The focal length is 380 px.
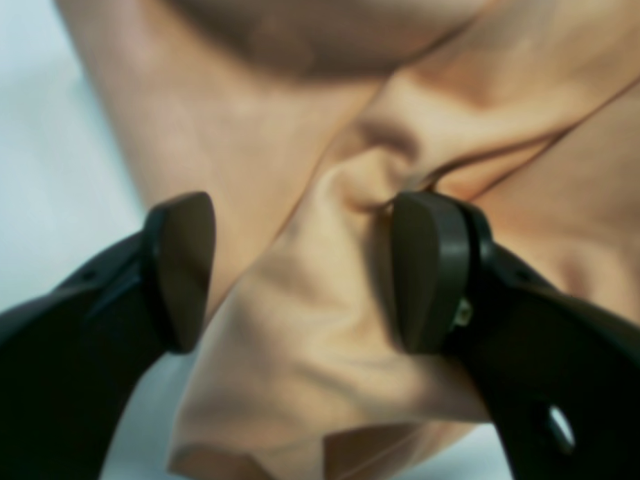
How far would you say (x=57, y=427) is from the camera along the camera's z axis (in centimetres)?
6.2

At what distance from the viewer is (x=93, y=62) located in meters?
0.135

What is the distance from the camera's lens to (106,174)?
0.158 metres

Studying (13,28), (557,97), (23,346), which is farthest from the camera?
(13,28)

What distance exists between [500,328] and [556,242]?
0.173 feet

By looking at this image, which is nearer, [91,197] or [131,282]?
[131,282]

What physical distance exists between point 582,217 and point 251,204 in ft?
0.338

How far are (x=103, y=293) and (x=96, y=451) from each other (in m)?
0.030

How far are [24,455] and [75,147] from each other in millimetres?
139

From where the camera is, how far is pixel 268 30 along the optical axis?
133 mm

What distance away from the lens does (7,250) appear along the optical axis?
0.545 ft

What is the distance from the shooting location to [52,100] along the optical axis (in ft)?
0.518

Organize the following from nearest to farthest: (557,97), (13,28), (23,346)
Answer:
(23,346), (557,97), (13,28)

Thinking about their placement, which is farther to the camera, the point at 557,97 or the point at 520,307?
the point at 557,97

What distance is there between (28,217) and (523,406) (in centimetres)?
19.6

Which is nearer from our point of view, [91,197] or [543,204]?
[543,204]

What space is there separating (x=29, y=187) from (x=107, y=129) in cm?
4.6

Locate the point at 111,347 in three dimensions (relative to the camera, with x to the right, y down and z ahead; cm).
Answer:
(-4.1, 2.1, 7.3)

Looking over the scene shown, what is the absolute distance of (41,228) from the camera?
0.163 m

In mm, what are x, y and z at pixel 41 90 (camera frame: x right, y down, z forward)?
(-120, -64, 158)

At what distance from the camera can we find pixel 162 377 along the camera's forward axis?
0.159m

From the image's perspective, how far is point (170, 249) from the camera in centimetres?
8.4

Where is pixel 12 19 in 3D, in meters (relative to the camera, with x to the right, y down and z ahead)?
(-0.133, -0.095, 0.157)
